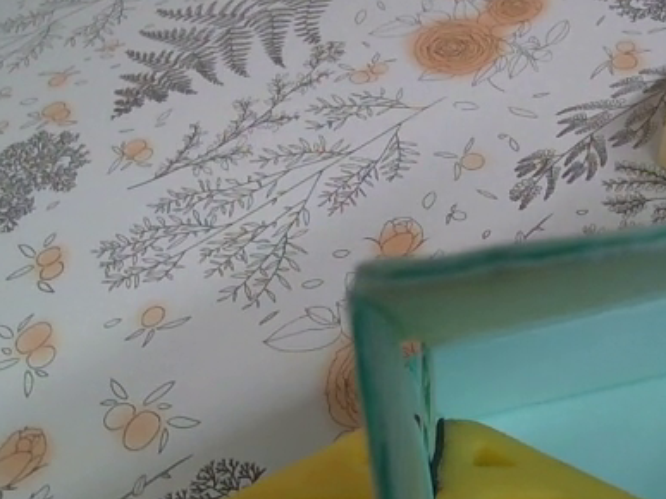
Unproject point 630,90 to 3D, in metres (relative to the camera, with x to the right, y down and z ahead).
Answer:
(0.126, -0.068, 0.269)

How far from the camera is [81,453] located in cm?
22.0

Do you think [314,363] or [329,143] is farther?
[329,143]

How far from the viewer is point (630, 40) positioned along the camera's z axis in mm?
289

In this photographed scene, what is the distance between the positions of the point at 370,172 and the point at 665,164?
113 mm

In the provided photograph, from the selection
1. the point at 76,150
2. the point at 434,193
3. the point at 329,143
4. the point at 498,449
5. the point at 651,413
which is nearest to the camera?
the point at 498,449

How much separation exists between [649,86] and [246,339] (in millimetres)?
193

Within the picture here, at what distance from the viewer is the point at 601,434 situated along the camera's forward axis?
0.182 m

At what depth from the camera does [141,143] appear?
0.308 m

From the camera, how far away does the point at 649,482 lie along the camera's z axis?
0.173 metres

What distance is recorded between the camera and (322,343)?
22.6 cm

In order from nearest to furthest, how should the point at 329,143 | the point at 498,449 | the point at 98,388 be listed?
the point at 498,449 → the point at 98,388 → the point at 329,143

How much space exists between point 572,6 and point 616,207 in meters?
0.132

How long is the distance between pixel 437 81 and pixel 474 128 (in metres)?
0.036

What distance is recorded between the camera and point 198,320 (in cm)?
24.1

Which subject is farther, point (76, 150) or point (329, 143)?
point (76, 150)

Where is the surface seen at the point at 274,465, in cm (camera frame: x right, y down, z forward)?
(-1.7, 6.3, 20.3)

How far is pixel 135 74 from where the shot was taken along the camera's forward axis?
343 mm

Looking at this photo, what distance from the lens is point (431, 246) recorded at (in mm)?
240

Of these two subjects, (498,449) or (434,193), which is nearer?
(498,449)

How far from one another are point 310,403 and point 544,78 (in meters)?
0.173

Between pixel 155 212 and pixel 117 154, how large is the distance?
0.149 feet

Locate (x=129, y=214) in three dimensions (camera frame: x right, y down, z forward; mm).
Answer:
(-81, -15, 282)
